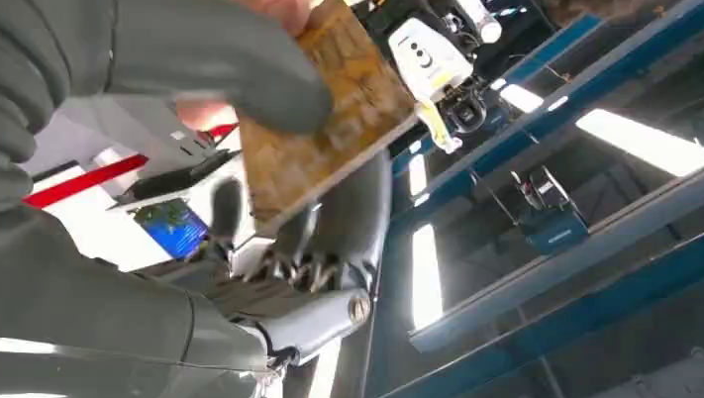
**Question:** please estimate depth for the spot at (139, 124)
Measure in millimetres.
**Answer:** The spot at (139, 124) sits about 1335 mm away.

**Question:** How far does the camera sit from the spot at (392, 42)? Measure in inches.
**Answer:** The camera is 78.1 in from the spot at (392, 42).

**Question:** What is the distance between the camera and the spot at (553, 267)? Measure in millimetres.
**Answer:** Approximately 2349 mm.

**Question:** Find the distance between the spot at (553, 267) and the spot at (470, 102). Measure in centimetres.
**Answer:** Estimated: 99.0 cm.

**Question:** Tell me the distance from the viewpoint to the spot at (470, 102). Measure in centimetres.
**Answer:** Close to 224.7 cm.

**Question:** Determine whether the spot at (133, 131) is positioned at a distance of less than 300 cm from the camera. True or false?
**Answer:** true

